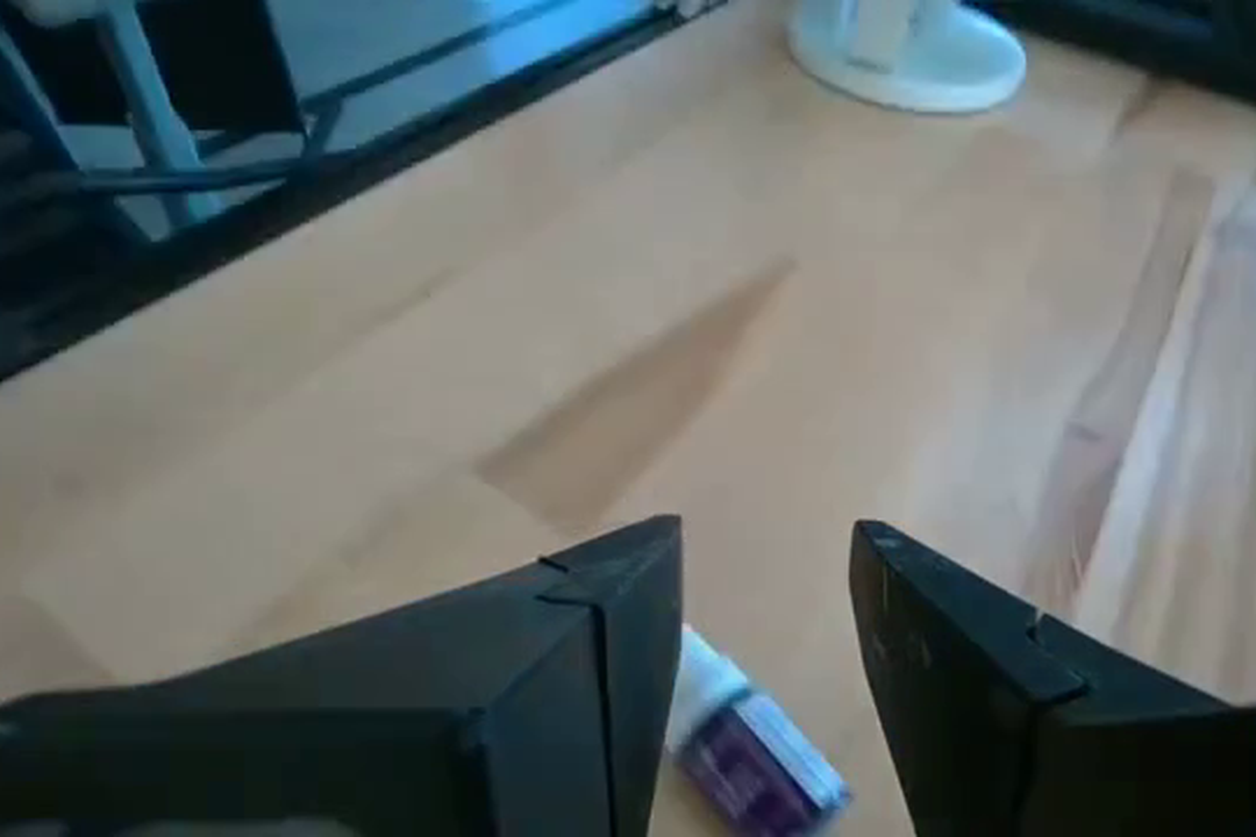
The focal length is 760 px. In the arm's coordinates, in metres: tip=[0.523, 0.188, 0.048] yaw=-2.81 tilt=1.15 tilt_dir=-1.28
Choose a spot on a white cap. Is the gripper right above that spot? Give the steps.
White cap: pixel (708, 675)
Spot straight below the gripper: (748, 654)
Error right in the picture ≈ -0.008 m
Error up in the picture ≈ -0.005 m
Picture right, in the arm's axes = (cos(yaw), sin(yaw)) = (cos(-2.81), sin(-2.81)) = (-0.946, -0.326)
Picture up, in the arm's axes = (-sin(yaw), cos(yaw)) = (0.326, -0.946)
Move = error right * picture right + error up * picture up = -0.008 * (-0.946, -0.326) + (-0.005) * (0.326, -0.946) = (0.006, 0.007) m
Goal = tip + move = (0.523, 0.188) + (0.006, 0.007) = (0.529, 0.195) m
Distance to move = sqrt(0.006^2 + 0.007^2) = 0.009 m
Lined up (within 0.02 m)? 0.009 < 0.02, so yes
